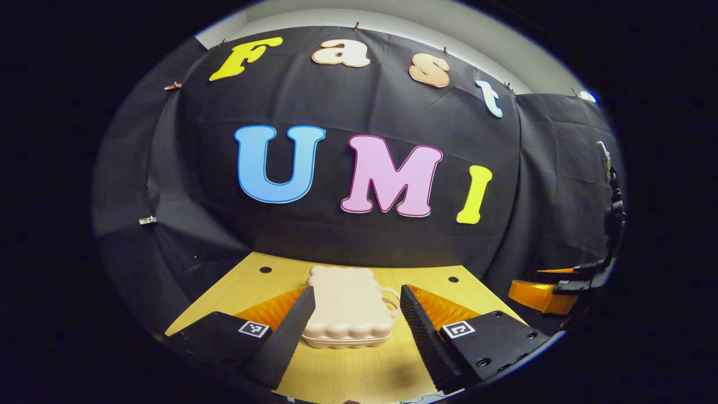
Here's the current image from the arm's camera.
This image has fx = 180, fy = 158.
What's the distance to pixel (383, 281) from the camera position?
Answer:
Looks like 708 millimetres.
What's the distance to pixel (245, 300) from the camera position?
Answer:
Looks like 455 millimetres.
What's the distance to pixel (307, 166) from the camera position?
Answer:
Looks like 582 millimetres.
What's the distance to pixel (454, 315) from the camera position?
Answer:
Looks like 85 millimetres.
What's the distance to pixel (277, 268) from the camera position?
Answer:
Looks like 705 millimetres.
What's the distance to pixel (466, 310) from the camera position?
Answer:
Looks like 87 millimetres.
